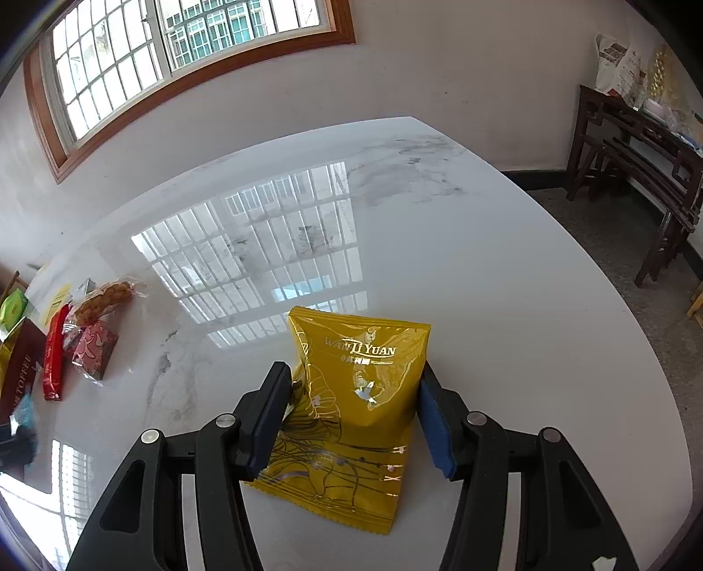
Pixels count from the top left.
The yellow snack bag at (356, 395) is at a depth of 4.0 in.
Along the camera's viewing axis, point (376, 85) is 32.7 in out.
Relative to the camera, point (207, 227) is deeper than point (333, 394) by 6.0 in.
